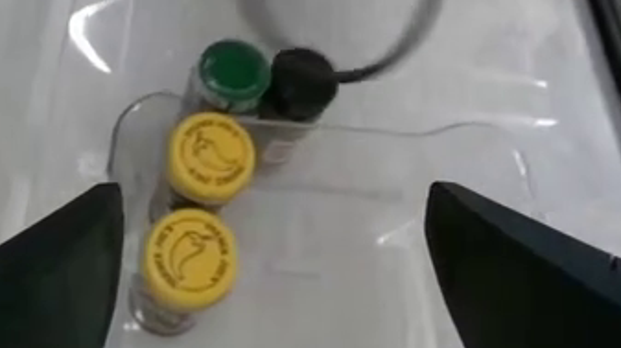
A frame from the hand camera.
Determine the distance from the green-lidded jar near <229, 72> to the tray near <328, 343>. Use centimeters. 19.6
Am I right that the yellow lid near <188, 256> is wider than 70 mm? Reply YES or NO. NO.
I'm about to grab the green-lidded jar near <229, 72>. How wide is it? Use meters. 0.047
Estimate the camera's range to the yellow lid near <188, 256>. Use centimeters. 29.8
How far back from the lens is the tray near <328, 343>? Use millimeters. 405
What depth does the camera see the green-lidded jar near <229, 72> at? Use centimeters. 36.0
